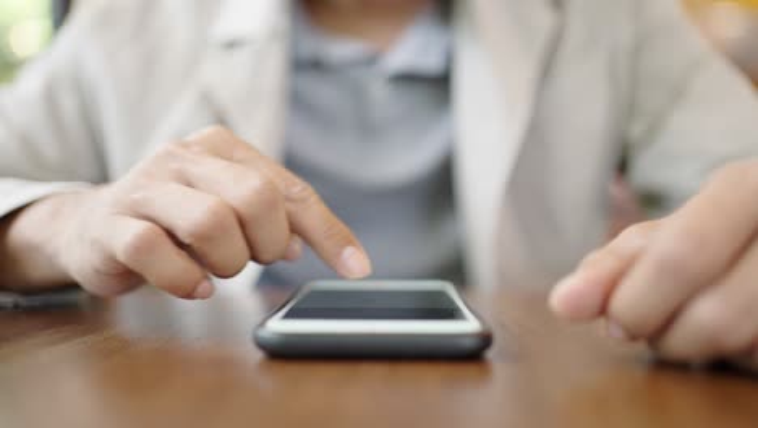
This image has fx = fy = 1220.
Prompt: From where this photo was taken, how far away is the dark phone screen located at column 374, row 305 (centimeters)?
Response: Estimated at 41.4 cm.

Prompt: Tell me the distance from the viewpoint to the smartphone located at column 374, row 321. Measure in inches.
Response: Roughly 14.9 in.

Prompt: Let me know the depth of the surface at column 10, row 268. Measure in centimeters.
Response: Its depth is about 52.9 cm.

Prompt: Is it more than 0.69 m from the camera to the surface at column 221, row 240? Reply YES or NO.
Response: NO

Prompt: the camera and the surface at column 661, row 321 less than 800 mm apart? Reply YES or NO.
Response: YES

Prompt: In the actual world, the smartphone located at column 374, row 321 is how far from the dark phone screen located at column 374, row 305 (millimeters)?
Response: About 35 mm apart.

